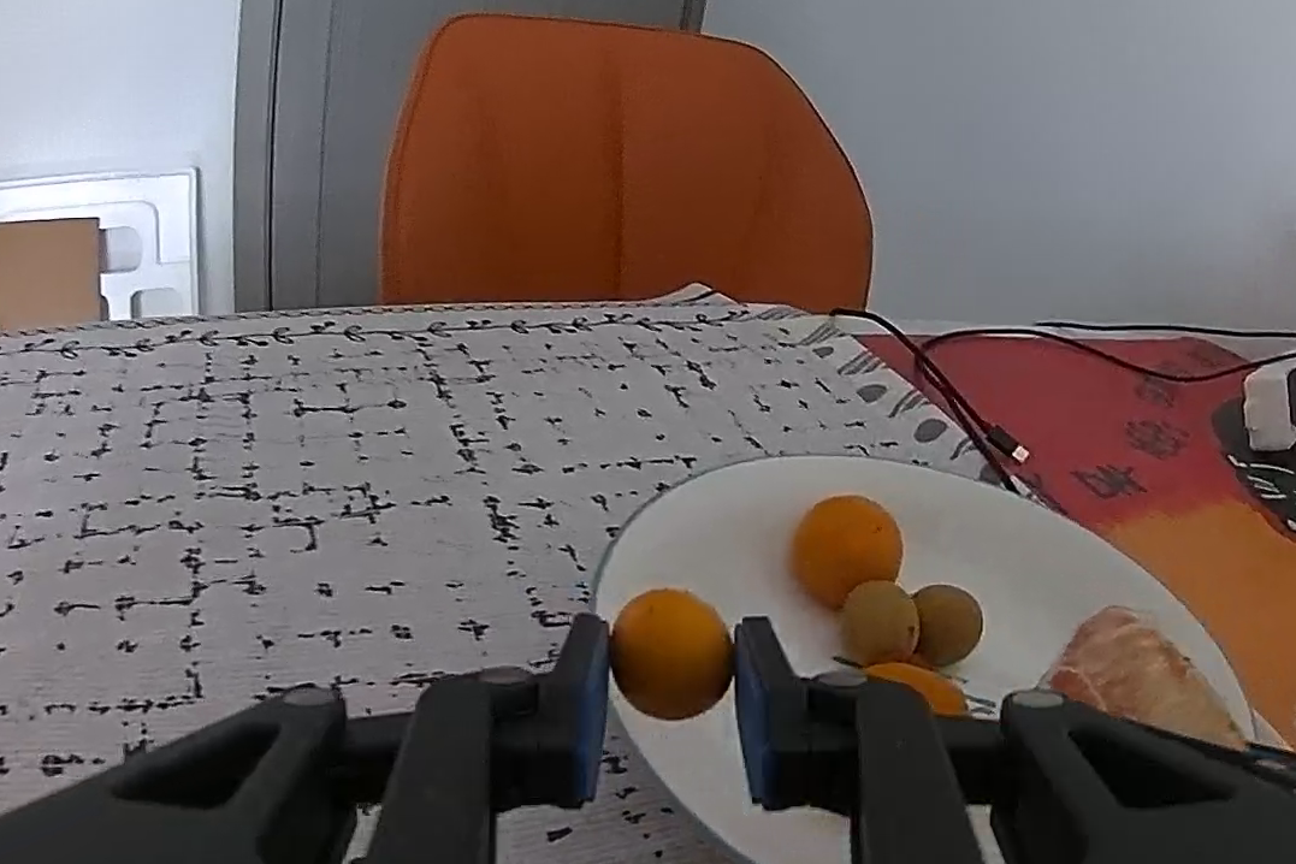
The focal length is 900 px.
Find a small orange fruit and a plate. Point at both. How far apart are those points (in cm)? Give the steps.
Small orange fruit: at (668, 640), depth ≈ 13.2 cm
Plate: at (715, 537), depth ≈ 29.0 cm
Offset in the image plane ≈ 1.4 cm
Depth offset = 29.0 − 13.2 = 15.8 cm
Total distance = √(offset in the image plane² + depth offset²) = √(1.4² + 15.8²) = 15.9 cm
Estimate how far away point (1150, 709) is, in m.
0.18
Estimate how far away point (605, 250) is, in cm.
79.6
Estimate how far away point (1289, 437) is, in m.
0.52
